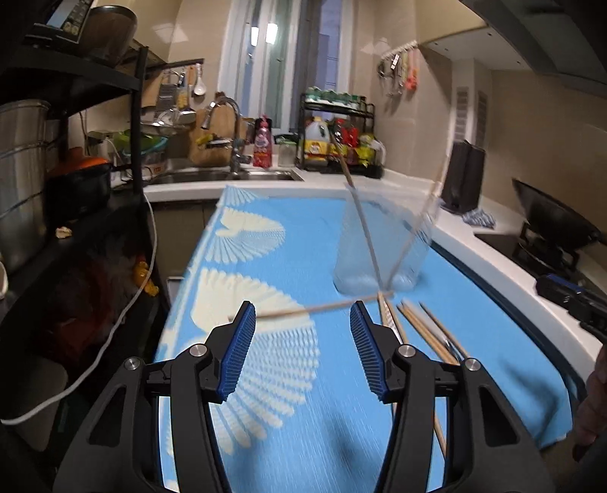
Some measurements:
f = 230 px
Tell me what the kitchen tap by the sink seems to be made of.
Shiny metal
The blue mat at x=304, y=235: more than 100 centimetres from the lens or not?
No
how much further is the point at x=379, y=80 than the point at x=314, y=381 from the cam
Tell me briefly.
It's 80.9 centimetres farther away.
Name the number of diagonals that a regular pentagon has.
A regular pentagon has five diagonals.
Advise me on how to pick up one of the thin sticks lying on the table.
Grip one stick gently near its middle and lift it slowly so that it doesn't disturb the others.
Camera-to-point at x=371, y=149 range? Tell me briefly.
108.8 centimetres or so.
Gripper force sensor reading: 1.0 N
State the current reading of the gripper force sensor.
The gripper force sensor reads 1.0 N.
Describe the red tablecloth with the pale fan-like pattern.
The tablecloth is actually blue, with pale fan-shaped designs on it.
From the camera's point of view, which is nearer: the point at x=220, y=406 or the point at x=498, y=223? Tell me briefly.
The nearer one is the point at x=220, y=406.
